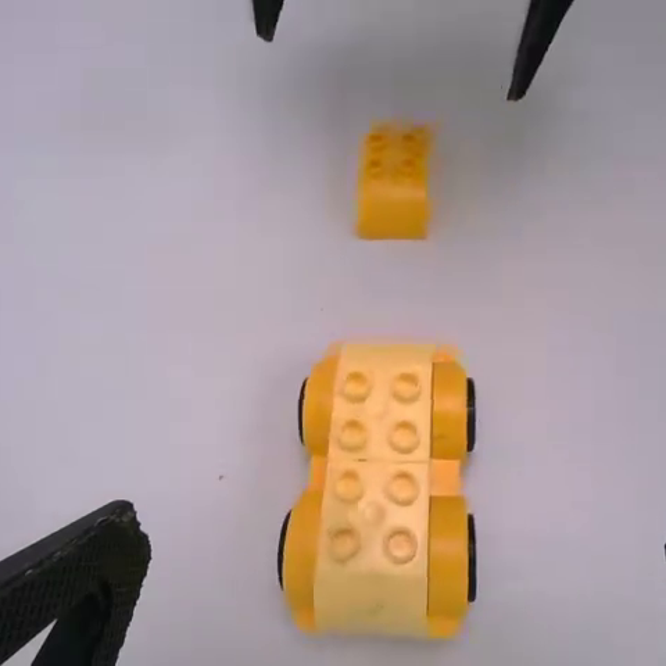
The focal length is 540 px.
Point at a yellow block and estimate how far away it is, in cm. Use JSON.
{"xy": [371, 579], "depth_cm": 14.9}
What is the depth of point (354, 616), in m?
0.152
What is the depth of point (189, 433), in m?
0.212
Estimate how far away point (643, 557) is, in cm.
18.3
